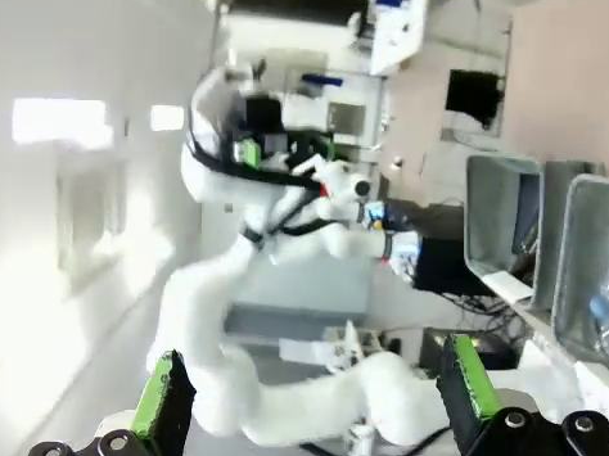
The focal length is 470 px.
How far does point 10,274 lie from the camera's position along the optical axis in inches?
76.52

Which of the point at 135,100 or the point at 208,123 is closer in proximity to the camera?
the point at 208,123

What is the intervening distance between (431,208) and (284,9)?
424.4cm

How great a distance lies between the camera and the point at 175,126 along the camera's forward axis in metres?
4.430

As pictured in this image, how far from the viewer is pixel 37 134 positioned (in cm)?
210.5

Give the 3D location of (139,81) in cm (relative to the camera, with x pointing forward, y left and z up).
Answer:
(338.7, 128.3, 115.0)

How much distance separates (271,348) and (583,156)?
4477 millimetres

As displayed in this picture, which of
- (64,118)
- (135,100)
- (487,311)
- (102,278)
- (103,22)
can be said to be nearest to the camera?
(487,311)

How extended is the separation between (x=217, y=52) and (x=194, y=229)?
2.195 meters

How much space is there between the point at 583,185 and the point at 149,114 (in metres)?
3.700

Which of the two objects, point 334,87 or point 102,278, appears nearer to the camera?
point 102,278

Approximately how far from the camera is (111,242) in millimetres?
3151

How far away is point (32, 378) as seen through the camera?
2129mm

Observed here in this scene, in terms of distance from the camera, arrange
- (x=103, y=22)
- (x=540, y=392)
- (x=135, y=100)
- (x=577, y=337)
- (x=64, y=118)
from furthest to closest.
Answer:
(x=135, y=100) → (x=103, y=22) → (x=64, y=118) → (x=540, y=392) → (x=577, y=337)

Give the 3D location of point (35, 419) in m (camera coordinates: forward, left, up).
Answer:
(2.106, 1.467, -1.033)

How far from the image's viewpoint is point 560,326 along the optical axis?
0.537 metres

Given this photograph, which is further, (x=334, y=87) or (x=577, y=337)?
(x=334, y=87)

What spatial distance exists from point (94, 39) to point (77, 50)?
8.62 inches

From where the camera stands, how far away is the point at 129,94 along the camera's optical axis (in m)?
3.245

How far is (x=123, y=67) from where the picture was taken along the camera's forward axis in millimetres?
3066

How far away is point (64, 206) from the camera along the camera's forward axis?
2461mm

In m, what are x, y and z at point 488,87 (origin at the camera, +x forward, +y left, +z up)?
(2.337, -0.999, 0.764)

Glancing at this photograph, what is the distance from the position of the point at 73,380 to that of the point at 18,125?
1.608 m
